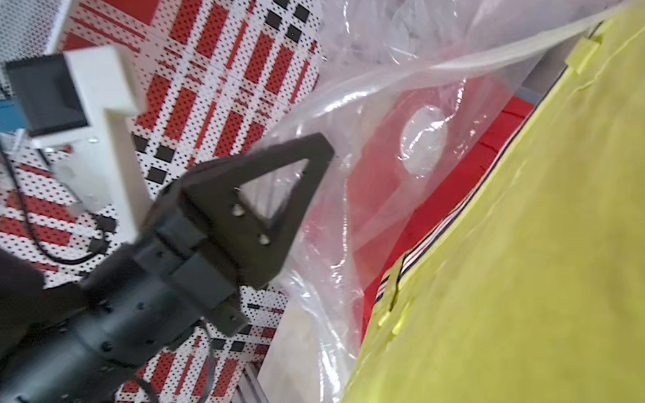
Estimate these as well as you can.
distance from the surface at (104, 286) to the surface at (127, 299) is roughly 0.5in
distance from the surface at (178, 288) to the surface at (189, 194) is roughly 1.7in
distance from the surface at (37, 381) to the surface at (135, 96) is roughly 5.7in
Relative to the camera, the surface at (104, 286) sits at a depth of 9.8in.
